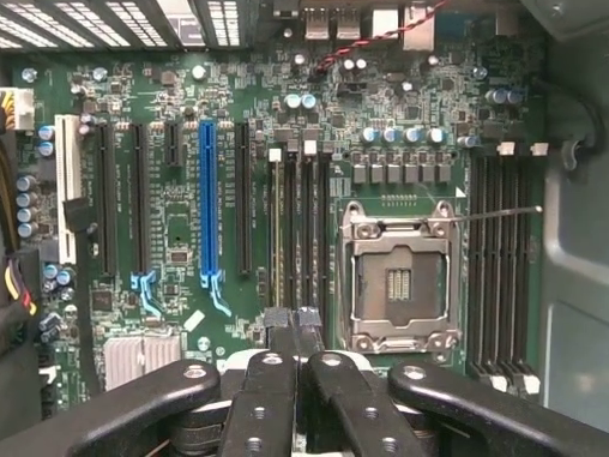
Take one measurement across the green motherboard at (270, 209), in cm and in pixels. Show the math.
Actual size: about 27.2 cm
Edges: (28, 233), (470, 190)
Size in the image = sqrt((470 - 28)^2 + (233 - 190)^2) = 444 px
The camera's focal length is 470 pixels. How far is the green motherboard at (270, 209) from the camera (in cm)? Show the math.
Depth = focal length * actual size / size in the image = 470 * 27.2 / 444 = 28.8 cm
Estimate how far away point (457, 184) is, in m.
0.293
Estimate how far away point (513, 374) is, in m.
0.285
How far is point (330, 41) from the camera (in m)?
0.283
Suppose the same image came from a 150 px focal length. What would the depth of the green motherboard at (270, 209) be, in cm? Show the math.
Depth = focal length * actual size / size in the image = 150 * 27.2 / 444 = 9.2 cm
